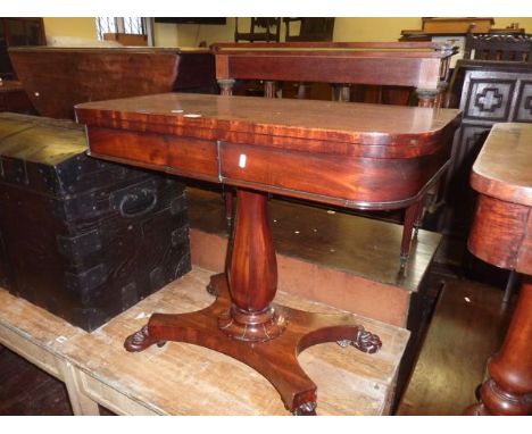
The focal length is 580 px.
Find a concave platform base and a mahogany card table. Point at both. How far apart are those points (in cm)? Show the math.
Concave platform base: at (260, 353), depth ≈ 143.3 cm
Mahogany card table: at (260, 168), depth ≈ 115.5 cm
Difference across the image ≈ 43.3 cm
Depth difference = 143.3 - 115.5 = 27.8 cm
Distance = sqrt(difference across the image^2 + depth difference^2) = sqrt(43.3^2 + 27.8^2) = 51.5 cm
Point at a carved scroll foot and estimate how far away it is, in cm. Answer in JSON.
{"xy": [363, 341], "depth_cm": 153.2}
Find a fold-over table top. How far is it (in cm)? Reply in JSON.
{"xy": [281, 124], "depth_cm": 110.9}
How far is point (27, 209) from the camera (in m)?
1.55
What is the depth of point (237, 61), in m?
1.94
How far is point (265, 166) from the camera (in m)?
1.15
